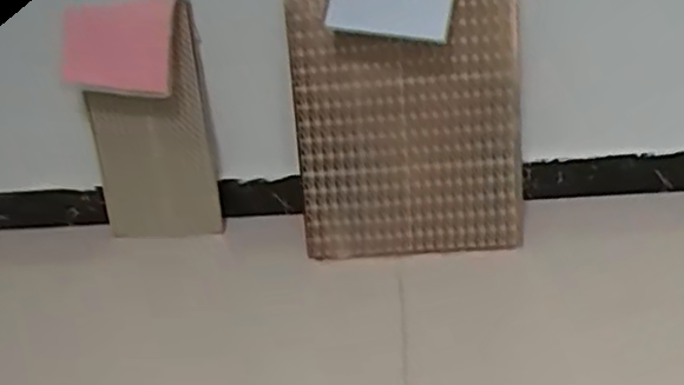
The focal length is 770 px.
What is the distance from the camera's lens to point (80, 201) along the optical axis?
156.5 cm

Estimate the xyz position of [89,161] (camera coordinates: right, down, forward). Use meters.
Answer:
(-0.506, -0.061, 1.521)

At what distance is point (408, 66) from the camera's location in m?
1.352

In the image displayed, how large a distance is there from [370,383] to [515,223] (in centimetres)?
49.6

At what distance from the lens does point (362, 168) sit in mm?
1430

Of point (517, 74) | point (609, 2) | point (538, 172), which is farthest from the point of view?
point (538, 172)

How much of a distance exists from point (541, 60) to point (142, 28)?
0.707 metres

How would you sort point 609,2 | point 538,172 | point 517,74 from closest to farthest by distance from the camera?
point 609,2 < point 517,74 < point 538,172

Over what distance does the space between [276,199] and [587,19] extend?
26.79 inches

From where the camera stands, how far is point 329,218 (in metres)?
1.445

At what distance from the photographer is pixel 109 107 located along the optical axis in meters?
1.435

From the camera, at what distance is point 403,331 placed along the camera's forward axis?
1.609 metres

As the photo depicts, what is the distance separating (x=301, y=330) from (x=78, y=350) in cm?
50.7

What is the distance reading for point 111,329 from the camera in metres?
1.699

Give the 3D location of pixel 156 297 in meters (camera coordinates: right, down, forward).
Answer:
(-0.407, 0.230, 1.673)

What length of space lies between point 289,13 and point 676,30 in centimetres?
69.5

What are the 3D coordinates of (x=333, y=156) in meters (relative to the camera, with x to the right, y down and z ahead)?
(-0.016, -0.068, 1.420)

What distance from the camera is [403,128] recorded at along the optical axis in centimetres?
139.4

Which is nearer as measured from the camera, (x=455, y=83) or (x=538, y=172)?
(x=455, y=83)

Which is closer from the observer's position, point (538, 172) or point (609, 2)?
point (609, 2)

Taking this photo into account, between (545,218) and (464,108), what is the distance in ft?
1.194

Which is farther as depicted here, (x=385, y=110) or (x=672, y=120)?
(x=672, y=120)

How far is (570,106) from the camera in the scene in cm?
148.2
